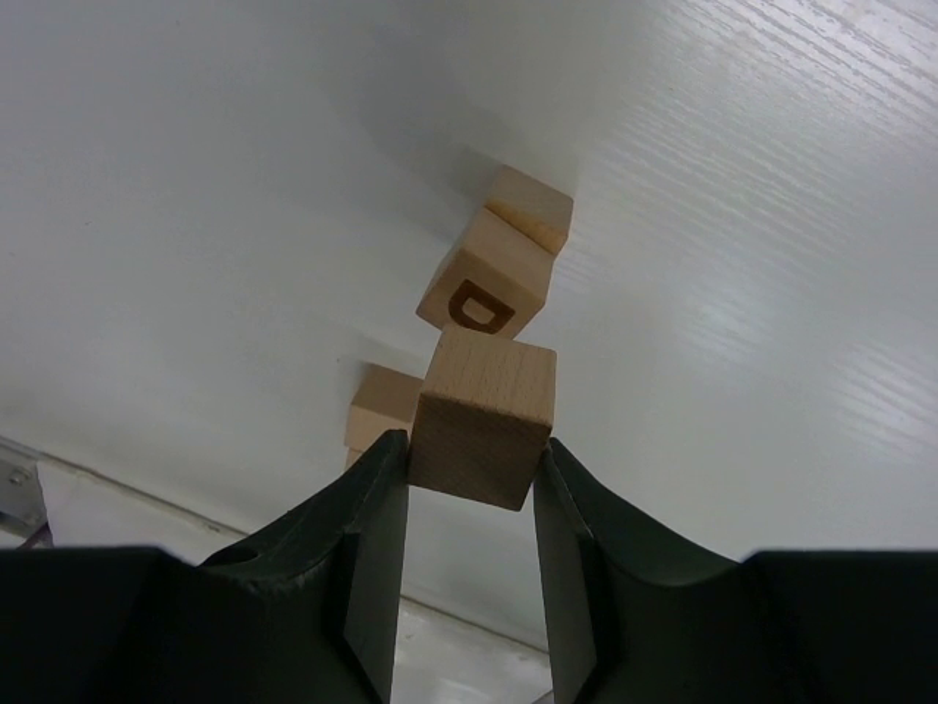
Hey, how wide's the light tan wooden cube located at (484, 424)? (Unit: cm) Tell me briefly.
Best guess: 3.0 cm.

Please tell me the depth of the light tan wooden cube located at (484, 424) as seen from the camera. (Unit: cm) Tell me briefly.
The camera is 13.0 cm from the light tan wooden cube located at (484, 424).

